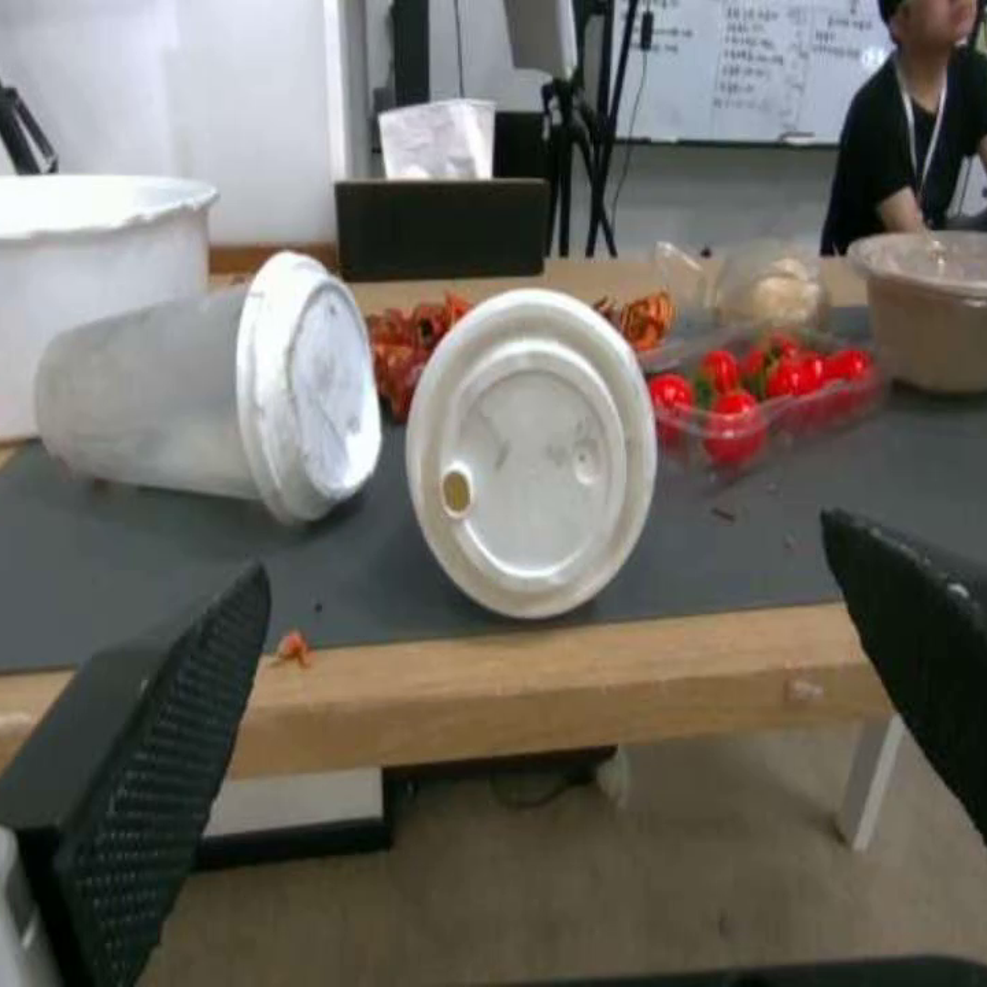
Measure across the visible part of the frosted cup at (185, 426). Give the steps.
Actual size ≈ 15.5 cm
Endpoints: (71, 469), (371, 359)
Size in the image = √((371 - 71)² + (469 - 359)²) = 320 px
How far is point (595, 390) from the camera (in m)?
0.22
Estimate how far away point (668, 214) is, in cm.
286.9
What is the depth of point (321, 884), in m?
1.08
